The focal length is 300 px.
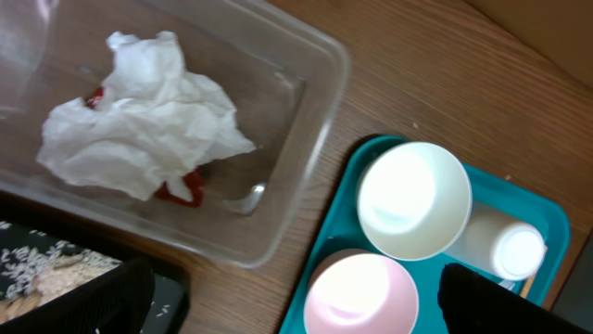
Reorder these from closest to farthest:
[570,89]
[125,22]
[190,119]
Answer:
[190,119] < [125,22] < [570,89]

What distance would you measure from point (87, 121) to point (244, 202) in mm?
160

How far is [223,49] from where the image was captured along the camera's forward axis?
30.6 cm

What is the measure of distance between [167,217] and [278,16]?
20.3 centimetres

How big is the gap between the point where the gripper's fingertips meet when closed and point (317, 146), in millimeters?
144

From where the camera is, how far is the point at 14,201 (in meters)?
0.291

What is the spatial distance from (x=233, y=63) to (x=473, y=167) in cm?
29.8

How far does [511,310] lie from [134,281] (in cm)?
9.5

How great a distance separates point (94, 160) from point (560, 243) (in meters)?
0.516

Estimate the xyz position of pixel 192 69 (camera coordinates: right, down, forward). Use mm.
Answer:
(-106, -100, 303)

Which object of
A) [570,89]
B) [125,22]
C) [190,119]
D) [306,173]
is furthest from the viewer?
[570,89]

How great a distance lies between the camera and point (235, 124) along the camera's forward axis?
0.289 m

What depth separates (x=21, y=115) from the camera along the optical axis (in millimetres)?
283

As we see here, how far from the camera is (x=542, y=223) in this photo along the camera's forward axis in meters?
0.381

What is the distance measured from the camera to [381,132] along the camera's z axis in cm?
34.1

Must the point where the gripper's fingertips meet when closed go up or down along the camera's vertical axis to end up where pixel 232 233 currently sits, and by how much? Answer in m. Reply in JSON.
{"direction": "down", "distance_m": 0.037}

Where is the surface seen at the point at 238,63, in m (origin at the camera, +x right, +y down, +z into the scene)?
(-0.061, -0.108, 0.309)

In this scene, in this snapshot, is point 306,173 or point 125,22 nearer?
point 306,173

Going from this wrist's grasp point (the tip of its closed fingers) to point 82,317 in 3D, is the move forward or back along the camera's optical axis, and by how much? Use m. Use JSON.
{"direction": "back", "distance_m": 0.030}

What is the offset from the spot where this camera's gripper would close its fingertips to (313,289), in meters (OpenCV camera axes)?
(0.018, 0.092, 0.216)

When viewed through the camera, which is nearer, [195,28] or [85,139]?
[85,139]

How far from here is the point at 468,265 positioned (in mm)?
358

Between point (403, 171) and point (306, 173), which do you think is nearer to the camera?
point (306, 173)

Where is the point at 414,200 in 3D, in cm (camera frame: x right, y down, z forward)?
(13.0, 3.6, 33.4)

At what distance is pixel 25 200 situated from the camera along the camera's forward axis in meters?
0.292

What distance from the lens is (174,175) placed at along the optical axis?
25.2 centimetres

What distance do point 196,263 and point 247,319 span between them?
8.8cm
